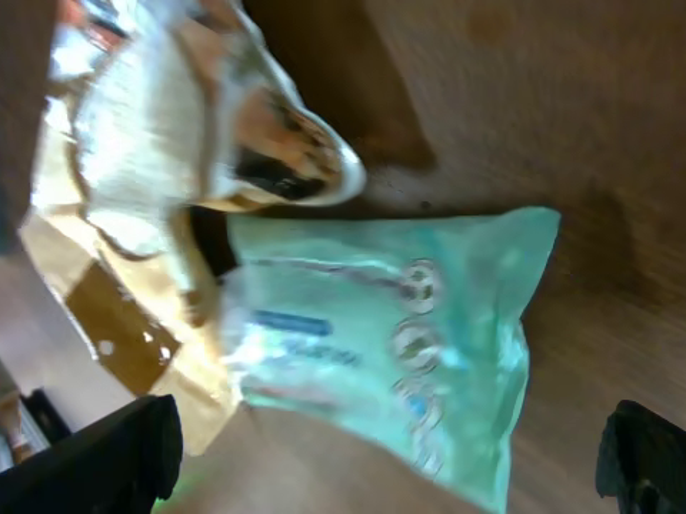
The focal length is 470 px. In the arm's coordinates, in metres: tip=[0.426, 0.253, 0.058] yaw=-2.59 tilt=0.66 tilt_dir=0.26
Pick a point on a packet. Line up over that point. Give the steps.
Packet: at (388, 343)
Where the gripper would land: (449, 371)
Gap right in the image ≈ -0.018 m
Gap up in the image ≈ 0.004 m
Image right, in the arm's axes = (cos(yaw), sin(yaw)) = (cos(-2.59), sin(-2.59)) = (-0.852, -0.524)
Image up, in the arm's axes = (-sin(yaw), cos(yaw)) = (0.524, -0.852)
Move = gap right · image right + gap up · image up = -0.018 · (-0.852, -0.524) + 0.004 · (0.524, -0.852) = (0.017, 0.006) m
New position = tip + move = (0.426, 0.253) + (0.017, 0.006) = (0.443, 0.259) m
Length of the move = √(0.017² + 0.006²) = 0.018 m
Lined up before the move (within 0.02 m)? 0.018 < 0.02, so yes
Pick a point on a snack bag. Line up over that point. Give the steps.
Snack bag: at (160, 159)
Where the gripper would land: (449, 371)
Gap right in the image ≈ -0.111 m
Gap up in the image ≈ 0.049 m
Image right, in the arm's axes = (cos(yaw), sin(yaw)) = (cos(-2.59), sin(-2.59)) = (-0.852, -0.524)
Image up, in the arm's axes = (-sin(yaw), cos(yaw)) = (0.524, -0.852)
Move = gap right · image right + gap up · image up = -0.111 · (-0.852, -0.524) + 0.049 · (0.524, -0.852) = (0.120, 0.016) m
New position = tip + move = (0.426, 0.253) + (0.120, 0.016) = (0.546, 0.269) m
Length of the move = √(0.120² + 0.016²) = 0.121 m
Lined up before the move (within 0.02 m)? 0.121 ≥ 0.02, so no
